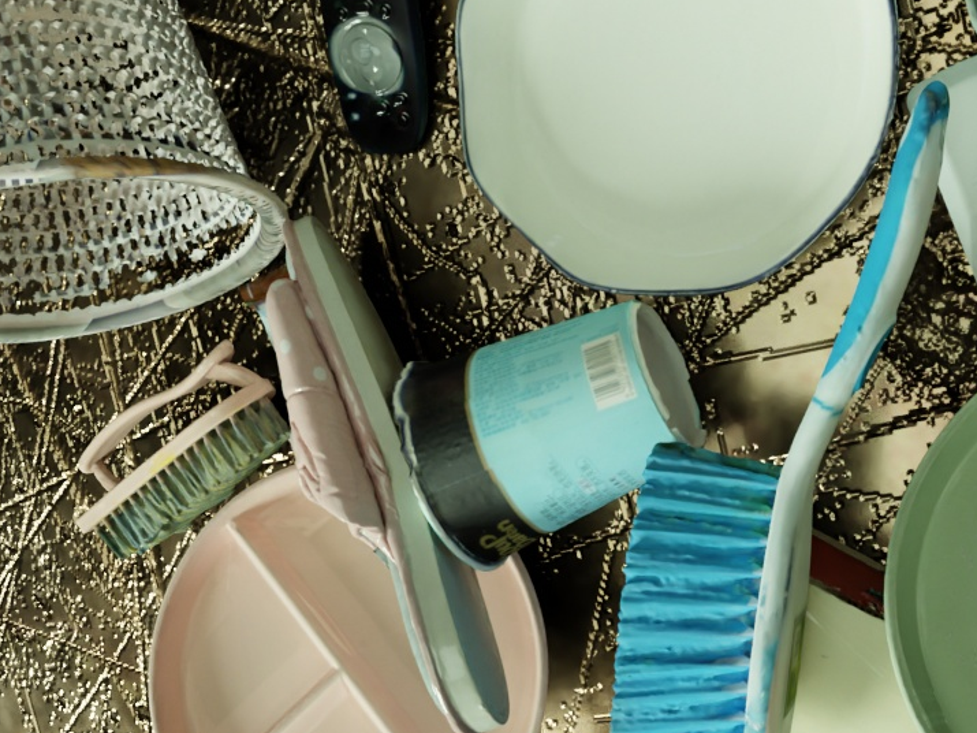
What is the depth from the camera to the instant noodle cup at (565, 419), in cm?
59.6
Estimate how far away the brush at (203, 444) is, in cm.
71.0
